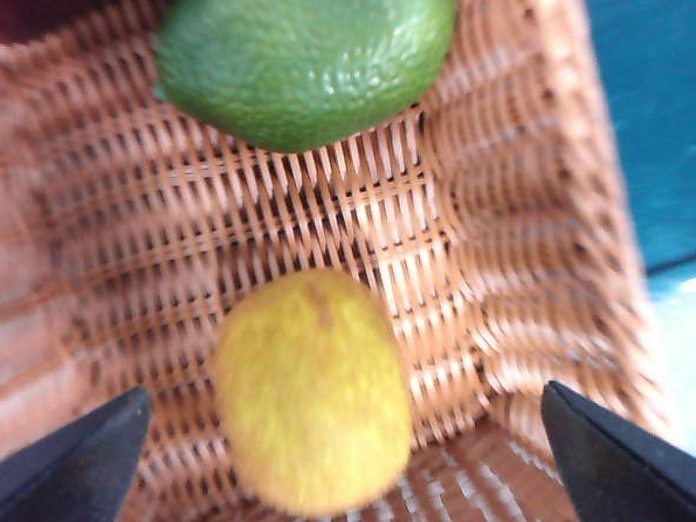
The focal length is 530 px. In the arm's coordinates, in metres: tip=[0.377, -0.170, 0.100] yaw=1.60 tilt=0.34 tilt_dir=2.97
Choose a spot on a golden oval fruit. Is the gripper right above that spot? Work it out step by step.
Golden oval fruit: pixel (312, 393)
Where the gripper would land: (346, 379)
Offset right in the image ≈ -0.009 m
Offset up in the image ≈ -0.004 m
Image right, in the arm's axes = (cos(yaw), sin(yaw)) = (cos(1.60), sin(1.60)) = (-0.029, 1.000)
Image up, in the arm's axes = (-sin(yaw), cos(yaw)) = (-1.000, -0.029)
Move = offset right × image right + offset up × image up = -0.009 × (-0.029, 1.000) + (-0.004) × (-1.000, -0.029) = (0.004, -0.009) m
Goal = tip + move = (0.377, -0.170) + (0.004, -0.009) = (0.381, -0.179) m
Distance to move = √(0.004² + (-0.009)²) = 0.010 m
Lined up (within 0.02 m)? 0.010 < 0.02, so yes
